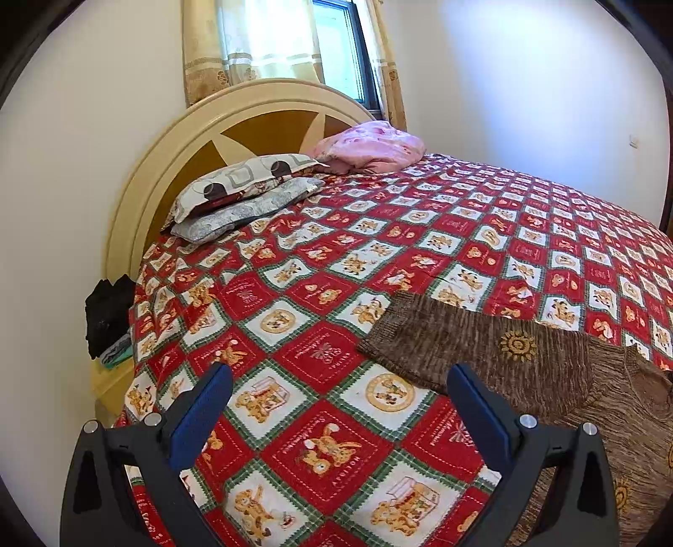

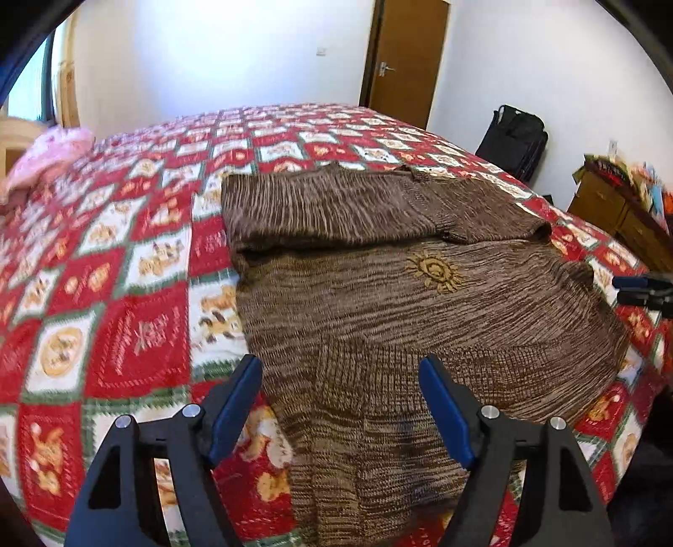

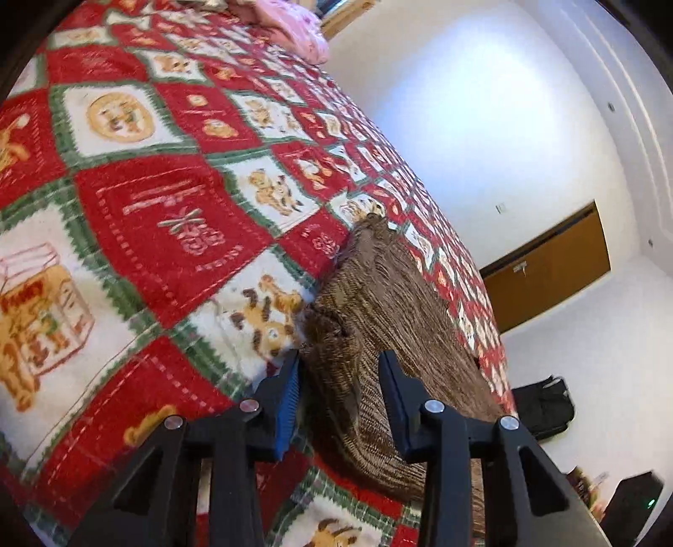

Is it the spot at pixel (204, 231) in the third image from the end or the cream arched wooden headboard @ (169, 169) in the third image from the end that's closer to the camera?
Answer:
the spot at pixel (204, 231) in the third image from the end
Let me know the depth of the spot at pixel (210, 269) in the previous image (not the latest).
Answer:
approximately 200 mm
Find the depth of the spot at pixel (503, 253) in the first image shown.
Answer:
approximately 457 mm
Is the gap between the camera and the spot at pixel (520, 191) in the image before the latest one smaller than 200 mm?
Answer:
nope
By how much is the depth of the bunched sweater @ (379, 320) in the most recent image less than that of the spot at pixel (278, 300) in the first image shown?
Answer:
246 mm
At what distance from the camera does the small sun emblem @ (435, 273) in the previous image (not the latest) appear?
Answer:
approximately 216 mm
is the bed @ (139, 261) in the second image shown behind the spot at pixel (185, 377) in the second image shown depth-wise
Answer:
yep
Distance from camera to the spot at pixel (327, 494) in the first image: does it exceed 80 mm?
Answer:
yep
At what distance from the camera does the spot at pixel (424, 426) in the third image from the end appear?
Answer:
approximately 226 mm
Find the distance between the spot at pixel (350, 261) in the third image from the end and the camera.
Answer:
approximately 498 mm
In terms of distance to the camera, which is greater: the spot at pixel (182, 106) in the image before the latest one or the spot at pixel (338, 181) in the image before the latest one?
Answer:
the spot at pixel (182, 106) in the image before the latest one
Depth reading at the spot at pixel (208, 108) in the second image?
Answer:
approximately 1518 mm
